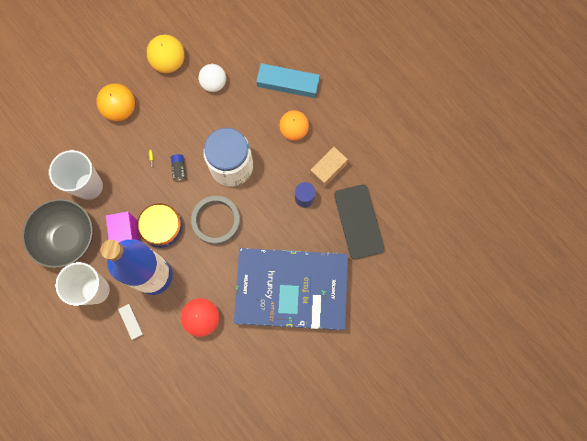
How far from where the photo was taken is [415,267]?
124.8 cm

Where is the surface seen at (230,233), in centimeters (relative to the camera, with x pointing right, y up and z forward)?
(-12.4, -2.6, 123.8)

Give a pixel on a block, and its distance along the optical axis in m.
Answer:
(288,80), 1.308 m

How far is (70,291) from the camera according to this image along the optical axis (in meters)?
1.18

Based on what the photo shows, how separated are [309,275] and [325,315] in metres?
0.08

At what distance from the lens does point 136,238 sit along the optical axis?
48.54 inches

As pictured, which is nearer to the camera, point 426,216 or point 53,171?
point 53,171

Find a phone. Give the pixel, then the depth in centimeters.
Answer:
[359, 221], 126.0 centimeters

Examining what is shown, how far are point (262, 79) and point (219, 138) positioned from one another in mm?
199

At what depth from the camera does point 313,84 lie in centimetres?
130.6

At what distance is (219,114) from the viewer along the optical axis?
4.326ft

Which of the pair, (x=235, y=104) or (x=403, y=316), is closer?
(x=403, y=316)

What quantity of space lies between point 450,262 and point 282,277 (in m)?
0.34

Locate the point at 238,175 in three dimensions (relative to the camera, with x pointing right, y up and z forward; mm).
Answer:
(-106, 87, 1224)

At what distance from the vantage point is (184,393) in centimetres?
119.5

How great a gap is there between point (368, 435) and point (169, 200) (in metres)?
0.60

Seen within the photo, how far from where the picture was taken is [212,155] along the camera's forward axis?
118.0 centimetres

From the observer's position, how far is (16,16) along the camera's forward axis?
1368 mm

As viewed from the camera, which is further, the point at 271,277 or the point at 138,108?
the point at 138,108
